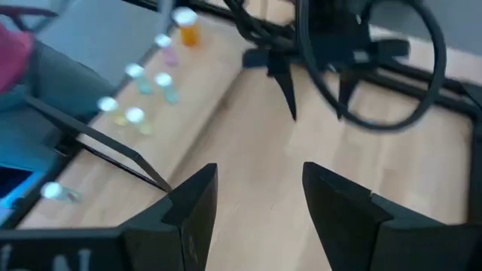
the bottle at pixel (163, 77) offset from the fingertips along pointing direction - 360 millimetres
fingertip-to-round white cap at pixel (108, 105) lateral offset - Left by 241 millimetres
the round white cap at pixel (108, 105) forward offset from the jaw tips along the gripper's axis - 316 millimetres
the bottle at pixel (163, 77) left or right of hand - Left
